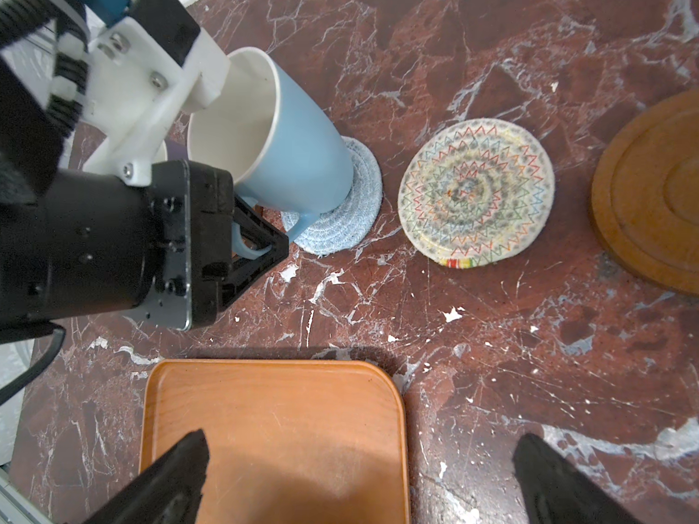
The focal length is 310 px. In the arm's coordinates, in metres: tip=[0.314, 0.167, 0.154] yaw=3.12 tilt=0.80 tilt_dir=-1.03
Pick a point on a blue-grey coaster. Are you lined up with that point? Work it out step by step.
Blue-grey coaster: at (342, 226)
Going straight down, the gripper lands at: (451, 382)
Gap right in the image ≈ -0.086 m
Gap up in the image ≈ 0.118 m
Image right, in the arm's axes = (cos(yaw), sin(yaw)) = (cos(3.12), sin(3.12)) = (-1.000, 0.022)
Image up, in the arm's axes = (-sin(yaw), cos(yaw)) = (-0.022, -1.000)
Move = gap right × image right + gap up × image up = -0.086 × (-1.000, 0.022) + 0.118 × (-0.022, -1.000) = (0.083, -0.120) m
New position = tip + move = (0.314, 0.167) + (0.083, -0.120) = (0.397, 0.047) m
Distance to move = √(0.083² + (-0.120)²) = 0.146 m
Lined up (within 0.02 m)? 0.146 ≥ 0.02, so no
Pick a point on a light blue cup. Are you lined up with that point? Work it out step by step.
Light blue cup: at (272, 154)
Going straight down, the gripper lands at: (451, 382)
Gap right in the image ≈ -0.071 m
Gap up in the image ≈ 0.127 m
Image right, in the arm's axes = (cos(yaw), sin(yaw)) = (cos(3.12), sin(3.12)) = (-1.000, 0.022)
Image up, in the arm's axes = (-sin(yaw), cos(yaw)) = (-0.022, -1.000)
Move = gap right × image right + gap up × image up = -0.071 × (-1.000, 0.022) + 0.127 × (-0.022, -1.000) = (0.068, -0.129) m
New position = tip + move = (0.314, 0.167) + (0.068, -0.129) = (0.382, 0.038) m
Distance to move = √(0.068² + (-0.129)²) = 0.146 m
Lined up (within 0.02 m)? 0.146 ≥ 0.02, so no
